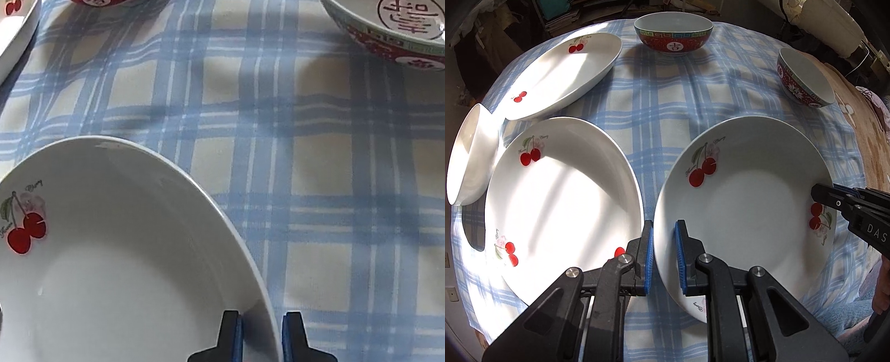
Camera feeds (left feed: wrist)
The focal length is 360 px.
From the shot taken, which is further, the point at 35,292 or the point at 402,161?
the point at 35,292

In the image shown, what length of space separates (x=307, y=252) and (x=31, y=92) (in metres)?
0.229

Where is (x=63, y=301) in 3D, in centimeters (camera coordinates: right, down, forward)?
(-8.5, 6.0, 17.0)

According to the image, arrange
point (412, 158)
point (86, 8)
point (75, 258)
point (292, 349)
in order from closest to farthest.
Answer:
1. point (292, 349)
2. point (412, 158)
3. point (75, 258)
4. point (86, 8)

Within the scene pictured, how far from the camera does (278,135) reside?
0.570 ft

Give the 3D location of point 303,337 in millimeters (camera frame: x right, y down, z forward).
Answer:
(23, 44, 94)

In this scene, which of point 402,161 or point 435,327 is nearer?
point 435,327

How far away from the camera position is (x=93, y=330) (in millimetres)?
159

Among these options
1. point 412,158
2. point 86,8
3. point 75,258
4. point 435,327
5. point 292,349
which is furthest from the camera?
point 86,8

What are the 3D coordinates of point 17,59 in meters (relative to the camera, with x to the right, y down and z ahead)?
(-0.169, -0.104, 0.253)

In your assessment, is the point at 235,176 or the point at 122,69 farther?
the point at 122,69

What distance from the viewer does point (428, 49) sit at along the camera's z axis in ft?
0.395

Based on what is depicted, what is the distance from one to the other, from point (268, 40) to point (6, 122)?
198mm

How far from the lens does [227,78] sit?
195mm

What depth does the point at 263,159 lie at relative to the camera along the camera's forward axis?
17.2cm

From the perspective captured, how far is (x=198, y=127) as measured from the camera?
7.46 inches

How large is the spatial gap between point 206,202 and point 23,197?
0.105 meters

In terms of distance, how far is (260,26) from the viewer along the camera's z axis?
0.662ft

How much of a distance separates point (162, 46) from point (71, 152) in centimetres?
9.4

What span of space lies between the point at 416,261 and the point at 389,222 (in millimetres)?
21

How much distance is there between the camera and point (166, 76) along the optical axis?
0.674 ft

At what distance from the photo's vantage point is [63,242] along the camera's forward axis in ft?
0.574

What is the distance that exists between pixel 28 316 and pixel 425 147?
0.223 meters
